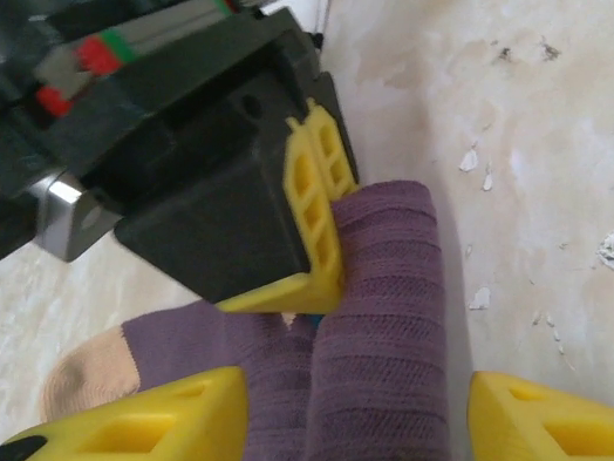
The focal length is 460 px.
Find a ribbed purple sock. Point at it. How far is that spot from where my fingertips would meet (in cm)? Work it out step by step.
Where the fingertips would meet: at (358, 392), depth ≈ 9.4 cm
Ribbed purple sock: at (376, 446), depth ≈ 10.5 cm
Ahead = object depth - fingertip depth = 10.5 - 9.4 = 1.1 cm
Right of the fingertips ≈ 0.4 cm
Down from the fingertips ≈ 1.6 cm
Total distance = √(ahead² + right² + down²) = √(1.1² + 0.4² + 1.6²) = 2.0 cm
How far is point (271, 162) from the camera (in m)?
0.101
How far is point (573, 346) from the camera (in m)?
0.119
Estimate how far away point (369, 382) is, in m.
0.112
